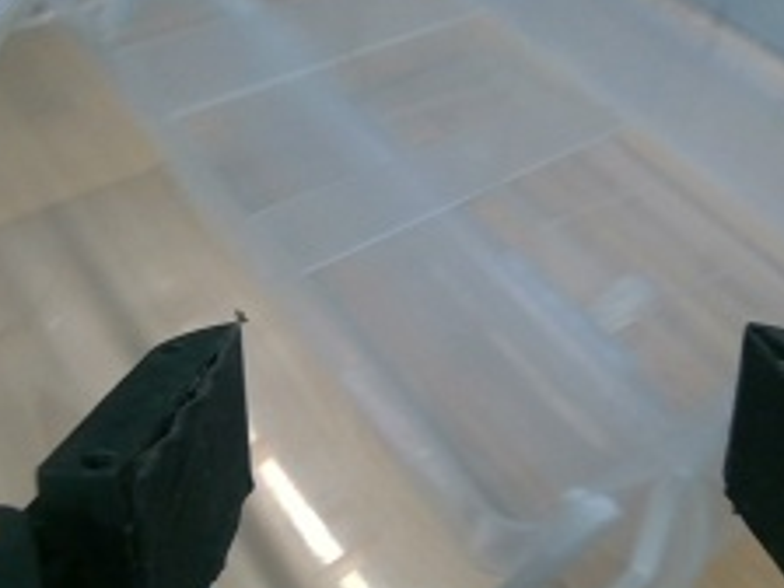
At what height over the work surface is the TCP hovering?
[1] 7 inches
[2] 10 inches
1
